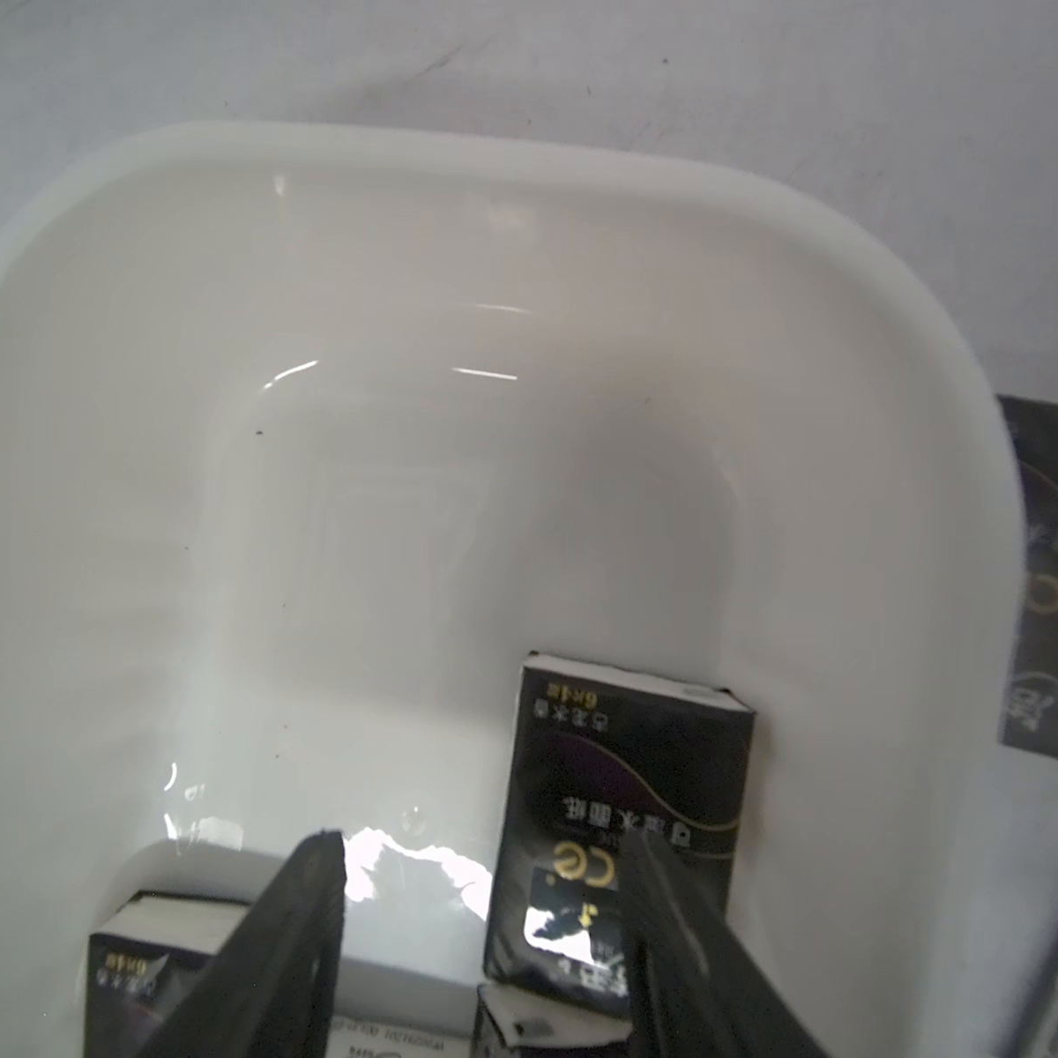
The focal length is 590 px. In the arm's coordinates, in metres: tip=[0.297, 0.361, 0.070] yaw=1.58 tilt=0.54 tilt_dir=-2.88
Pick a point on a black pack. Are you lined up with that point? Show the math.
Black pack: pixel (629, 787)
Going straight down, the gripper lands at: (509, 801)
Error right in the image ≈ 0.024 m
Error up in the image ≈ 0.004 m
Image right, in the arm's axes = (cos(yaw), sin(yaw)) = (cos(1.58), sin(1.58)) = (-0.009, 1.000)
Image up, in the arm's axes = (-sin(yaw), cos(yaw)) = (-1.000, -0.009)
Move = error right × image right + error up × image up = 0.024 × (-0.009, 1.000) + 0.004 × (-1.000, -0.009) = (-0.004, 0.024) m
Goal = tip + move = (0.297, 0.361) + (-0.004, 0.024) = (0.293, 0.385) m
Length of the move = √((-0.004)² + 0.024²) = 0.024 m
Lined up (within 0.02 m)? 0.024 ≥ 0.02, so no
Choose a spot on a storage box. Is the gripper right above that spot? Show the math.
Storage box: pixel (391, 155)
Going straight down, the gripper lands at: (509, 801)
Error right in the image ≈ -0.012 m
Error up in the image ≈ 0.099 m
Image right, in the arm's axes = (cos(yaw), sin(yaw)) = (cos(1.58), sin(1.58)) = (-0.009, 1.000)
Image up, in the arm's axes = (-sin(yaw), cos(yaw)) = (-1.000, -0.009)
Move = error right × image right + error up × image up = -0.012 × (-0.009, 1.000) + 0.099 × (-1.000, -0.009) = (-0.099, -0.013) m
Goal = tip + move = (0.297, 0.361) + (-0.099, -0.013) = (0.198, 0.348) m
Length of the move = √((-0.099)² + (-0.013)²) = 0.100 m
Lined up (within 0.02 m)? 0.100 ≥ 0.02, so no
